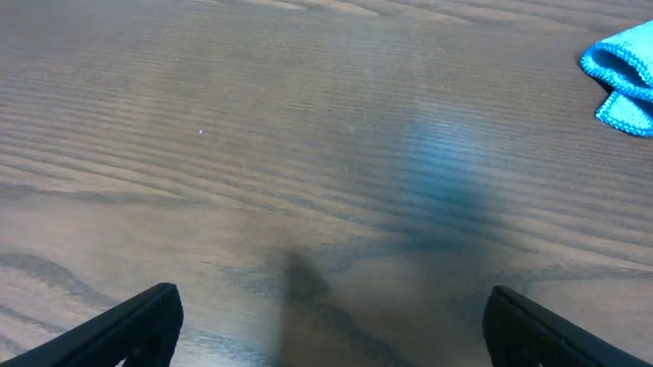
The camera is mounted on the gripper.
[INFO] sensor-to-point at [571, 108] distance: 21.6 cm
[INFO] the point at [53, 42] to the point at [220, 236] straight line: 24.6 cm
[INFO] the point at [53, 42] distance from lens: 28.1 cm
